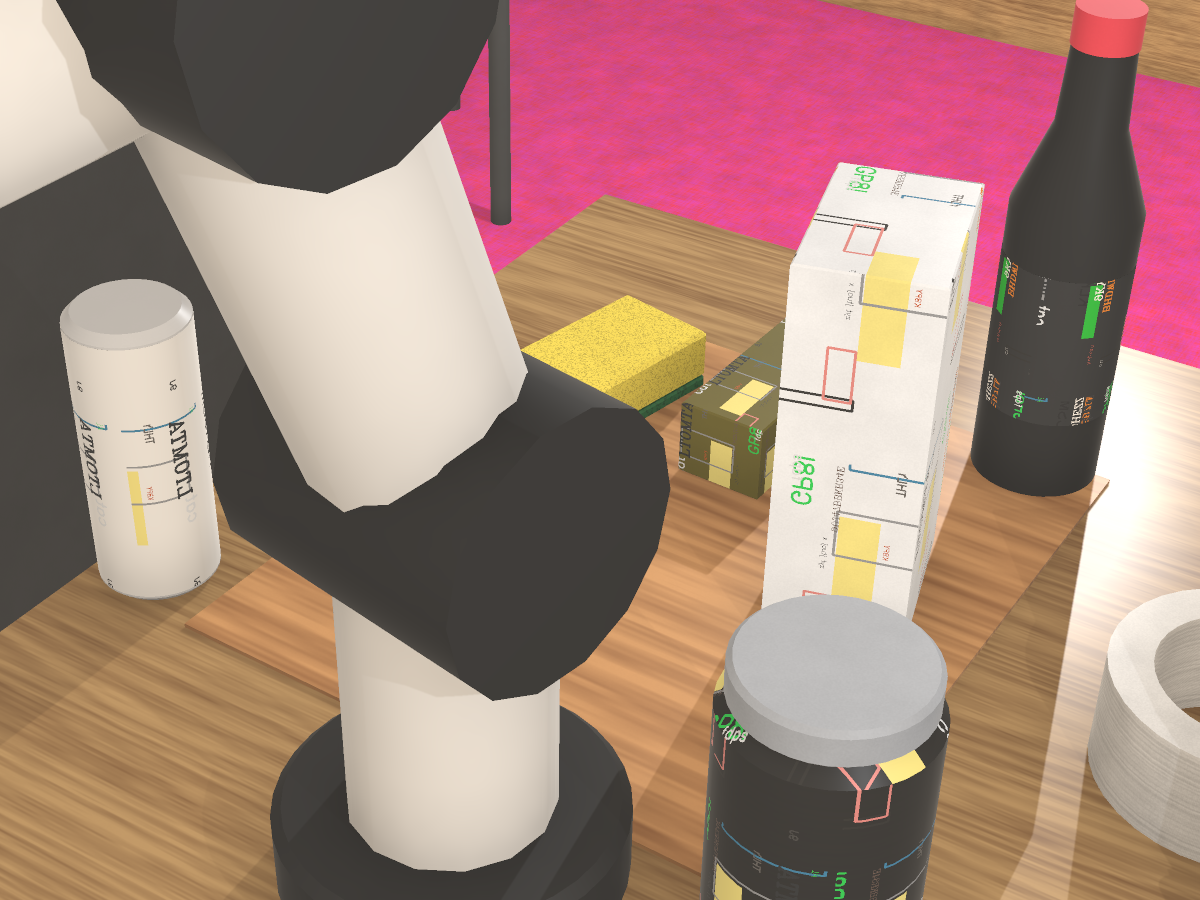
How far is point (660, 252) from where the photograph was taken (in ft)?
3.660

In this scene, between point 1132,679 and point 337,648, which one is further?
point 1132,679

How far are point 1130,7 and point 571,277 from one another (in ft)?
1.233

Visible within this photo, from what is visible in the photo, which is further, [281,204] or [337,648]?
[337,648]

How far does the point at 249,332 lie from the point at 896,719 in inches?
8.84

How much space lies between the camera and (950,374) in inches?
31.22

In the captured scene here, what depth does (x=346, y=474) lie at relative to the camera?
0.564 m

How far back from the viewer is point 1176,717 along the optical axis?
28.42 inches

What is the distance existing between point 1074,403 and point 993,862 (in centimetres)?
25.0

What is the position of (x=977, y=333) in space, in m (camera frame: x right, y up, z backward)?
(0.203, 0.063, -1.046)

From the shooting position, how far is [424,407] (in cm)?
54.4

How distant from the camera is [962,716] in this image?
2.598 feet

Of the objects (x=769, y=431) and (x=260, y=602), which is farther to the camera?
(x=769, y=431)

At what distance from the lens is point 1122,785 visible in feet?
2.430

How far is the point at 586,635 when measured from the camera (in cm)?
62.0

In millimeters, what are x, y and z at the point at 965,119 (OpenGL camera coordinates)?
(556, 502, -2955)

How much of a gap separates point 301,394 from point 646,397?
43.4 cm

